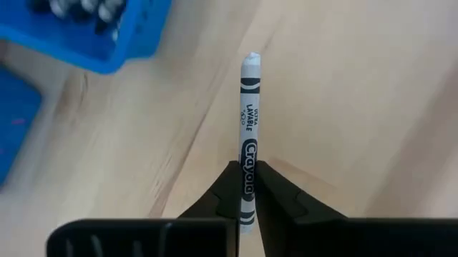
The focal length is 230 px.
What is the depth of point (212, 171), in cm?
14.2
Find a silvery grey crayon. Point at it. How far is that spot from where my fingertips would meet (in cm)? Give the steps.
Where the fingertips would meet: pixel (251, 169), depth ≈ 10.9 cm
Silvery grey crayon: pixel (250, 78), depth ≈ 9.2 cm
Forward = object depth - fingertip depth = 9.2 - 10.9 = -1.7 cm
Right of the fingertips ≈ -0.2 cm
Down from the fingertips ≈ -3.9 cm
Straight-line distance = √(forward² + right² + down²) = √((-1.7)² + (-0.2)² + (-3.9)²) = 4.3 cm
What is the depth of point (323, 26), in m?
0.126
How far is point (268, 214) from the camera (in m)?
0.082
